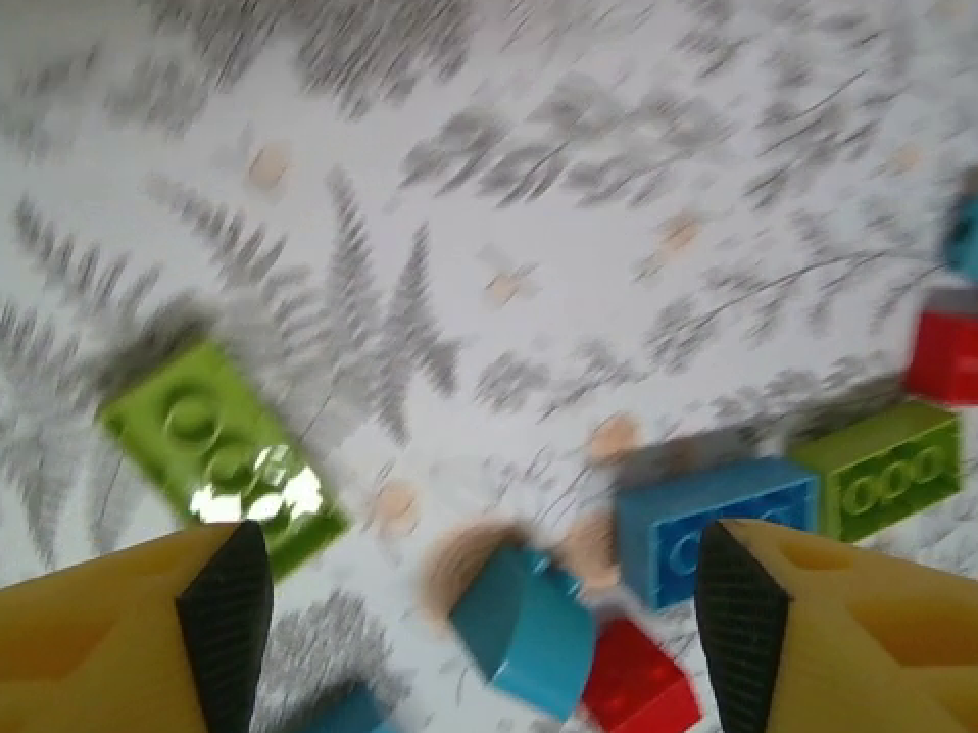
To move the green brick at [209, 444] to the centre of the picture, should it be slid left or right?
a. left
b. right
b
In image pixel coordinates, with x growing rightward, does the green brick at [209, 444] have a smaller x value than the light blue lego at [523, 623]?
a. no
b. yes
b
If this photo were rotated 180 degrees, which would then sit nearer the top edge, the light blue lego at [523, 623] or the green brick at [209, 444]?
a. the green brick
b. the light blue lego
b
